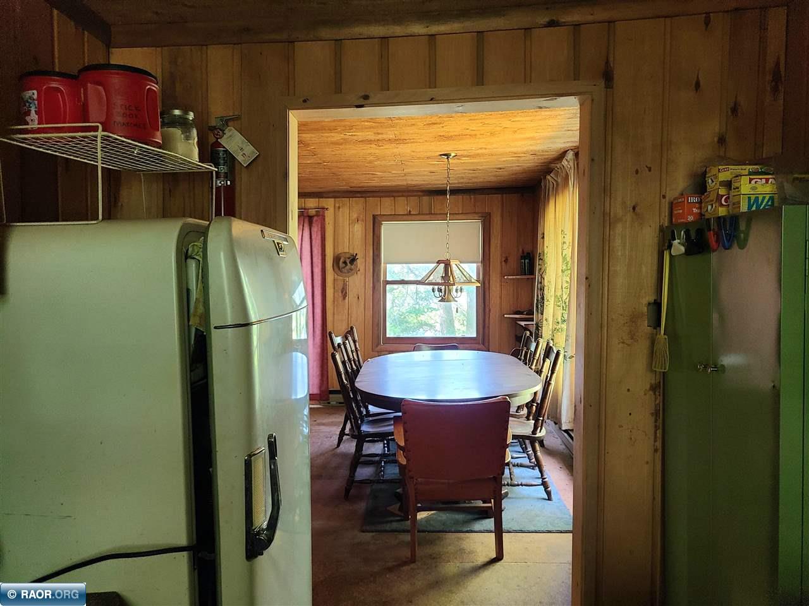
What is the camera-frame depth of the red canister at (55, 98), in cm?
129.8
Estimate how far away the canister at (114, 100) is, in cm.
131.2
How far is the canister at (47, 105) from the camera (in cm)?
129.8
